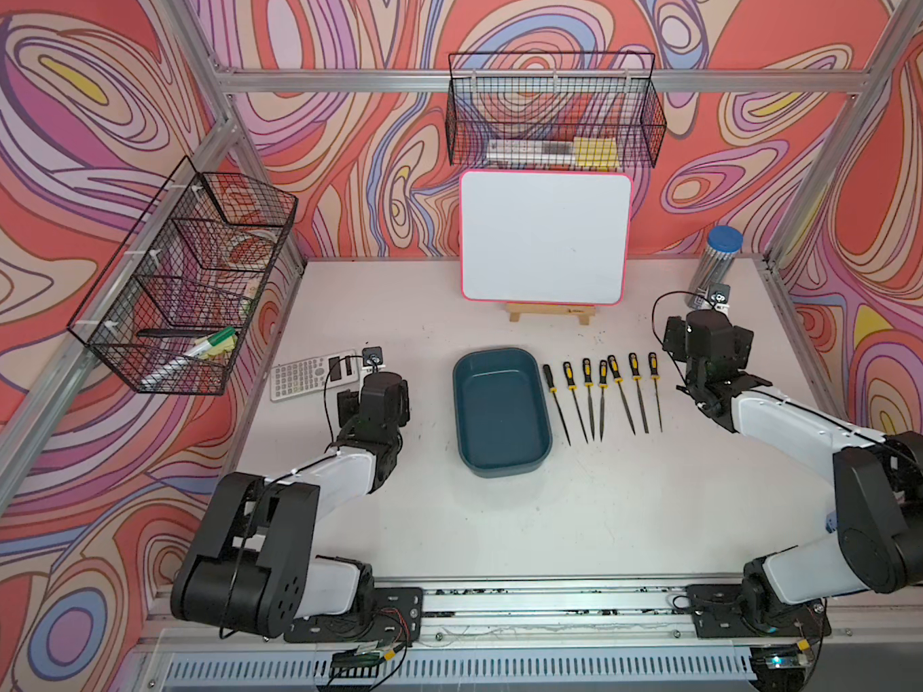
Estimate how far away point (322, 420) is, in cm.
77.4
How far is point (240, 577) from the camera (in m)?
0.43
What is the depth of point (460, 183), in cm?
99.1
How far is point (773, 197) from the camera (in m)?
1.14
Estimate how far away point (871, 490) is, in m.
0.45
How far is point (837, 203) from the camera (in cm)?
103.6
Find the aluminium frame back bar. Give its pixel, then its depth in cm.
(843, 82), 91.2 cm
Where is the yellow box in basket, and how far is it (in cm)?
(590, 153), 83.4 cm
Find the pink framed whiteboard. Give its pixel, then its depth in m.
(527, 236), 1.026 m
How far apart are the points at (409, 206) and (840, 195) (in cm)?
92.1
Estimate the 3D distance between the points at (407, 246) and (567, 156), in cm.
53.7
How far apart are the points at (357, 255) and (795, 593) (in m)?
1.09
